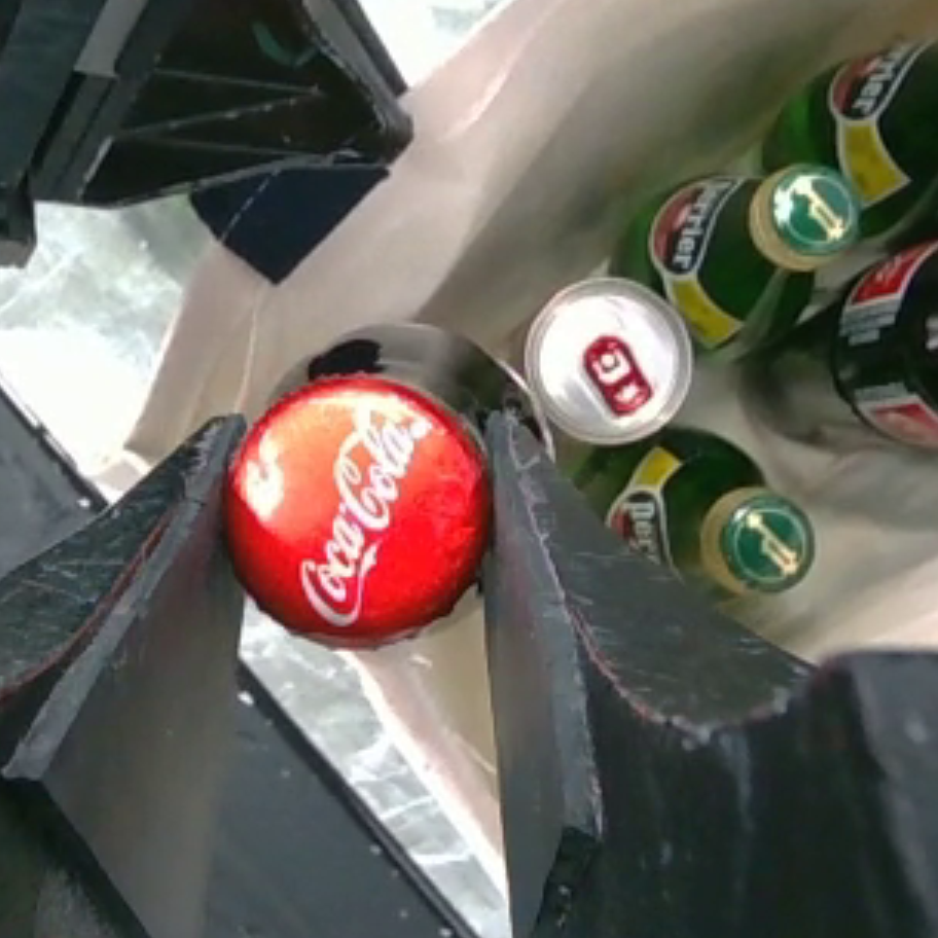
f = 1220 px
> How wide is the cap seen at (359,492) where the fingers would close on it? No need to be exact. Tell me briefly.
Probably around 27 mm.
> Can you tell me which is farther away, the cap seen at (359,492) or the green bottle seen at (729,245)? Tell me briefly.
The green bottle is farther.
